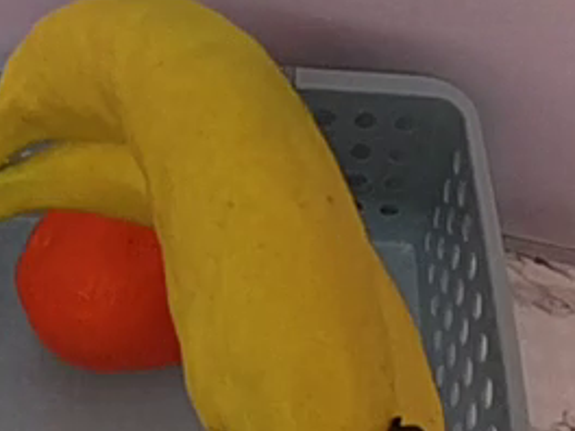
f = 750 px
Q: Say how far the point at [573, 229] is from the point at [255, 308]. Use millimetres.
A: 282 mm.
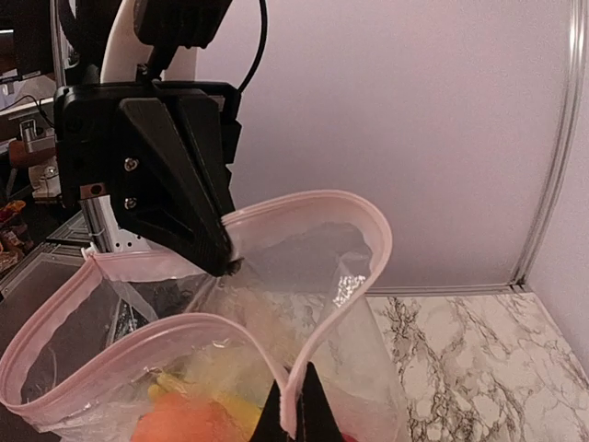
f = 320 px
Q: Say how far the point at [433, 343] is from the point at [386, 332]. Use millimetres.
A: 86 mm.
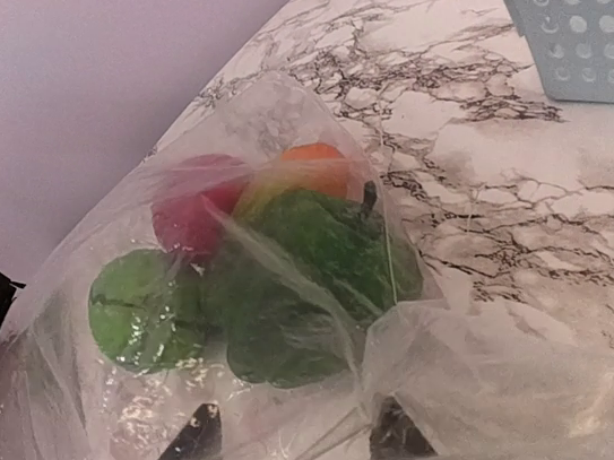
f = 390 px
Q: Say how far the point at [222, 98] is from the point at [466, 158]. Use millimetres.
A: 390 mm.
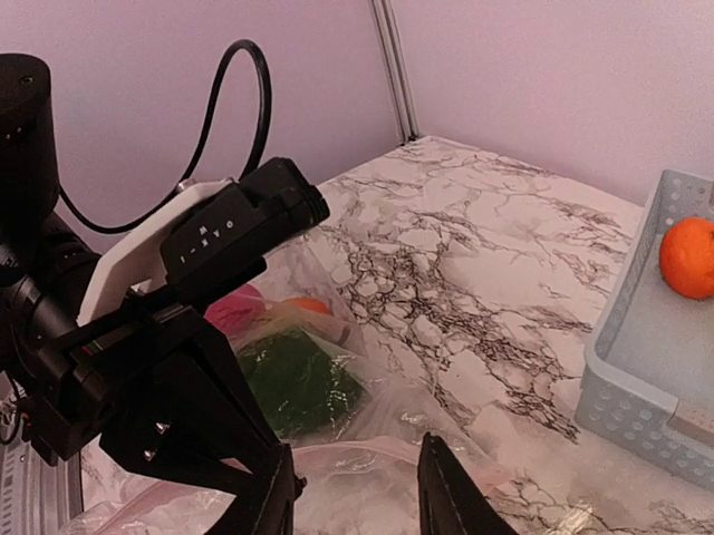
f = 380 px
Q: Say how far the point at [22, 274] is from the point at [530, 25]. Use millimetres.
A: 589 mm.
